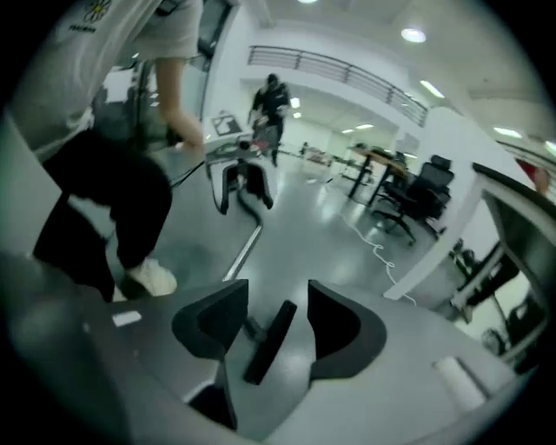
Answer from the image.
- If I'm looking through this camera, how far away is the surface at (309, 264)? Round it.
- Estimated at 63 centimetres.
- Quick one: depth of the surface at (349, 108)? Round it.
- I'd estimate 328 centimetres.
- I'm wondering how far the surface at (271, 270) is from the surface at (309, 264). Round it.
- My estimate is 20 centimetres.
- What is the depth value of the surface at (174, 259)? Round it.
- Its depth is about 46 centimetres.
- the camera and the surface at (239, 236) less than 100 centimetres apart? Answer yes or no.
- yes
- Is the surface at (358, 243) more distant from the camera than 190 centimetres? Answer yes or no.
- no
